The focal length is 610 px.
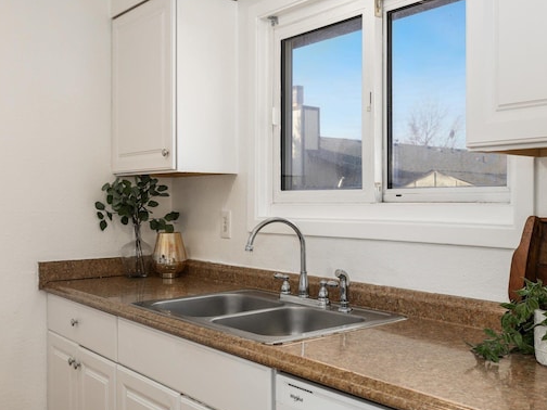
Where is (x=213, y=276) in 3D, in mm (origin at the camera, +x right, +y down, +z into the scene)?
(-270, 319, 2762)

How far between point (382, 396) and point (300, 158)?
1.44m

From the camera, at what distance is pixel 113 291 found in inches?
97.6

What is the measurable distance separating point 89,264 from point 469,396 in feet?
7.10

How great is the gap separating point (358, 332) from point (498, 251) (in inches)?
17.6

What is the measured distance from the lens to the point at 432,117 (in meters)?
2.00

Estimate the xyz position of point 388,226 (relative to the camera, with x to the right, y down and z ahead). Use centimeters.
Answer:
(37, 7, 198)

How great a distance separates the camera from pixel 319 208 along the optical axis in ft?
7.69

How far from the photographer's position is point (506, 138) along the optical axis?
4.30ft

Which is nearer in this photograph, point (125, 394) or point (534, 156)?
point (534, 156)

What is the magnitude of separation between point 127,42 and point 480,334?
2.03m

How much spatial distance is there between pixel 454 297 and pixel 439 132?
1.78 ft

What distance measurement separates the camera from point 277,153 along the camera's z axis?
8.38ft

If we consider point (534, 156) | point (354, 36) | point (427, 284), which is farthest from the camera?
point (354, 36)

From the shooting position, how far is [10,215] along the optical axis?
8.83 ft

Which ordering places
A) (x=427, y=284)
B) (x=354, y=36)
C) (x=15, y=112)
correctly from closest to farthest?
(x=427, y=284) < (x=354, y=36) < (x=15, y=112)

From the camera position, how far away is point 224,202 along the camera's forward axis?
108 inches

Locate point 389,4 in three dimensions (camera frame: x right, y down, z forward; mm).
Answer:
(398, -690, 2100)

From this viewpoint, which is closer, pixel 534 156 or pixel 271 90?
pixel 534 156

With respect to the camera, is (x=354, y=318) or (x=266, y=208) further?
(x=266, y=208)

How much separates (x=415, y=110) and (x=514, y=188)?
20.8 inches

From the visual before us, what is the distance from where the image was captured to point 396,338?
158cm

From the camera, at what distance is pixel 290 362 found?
141cm
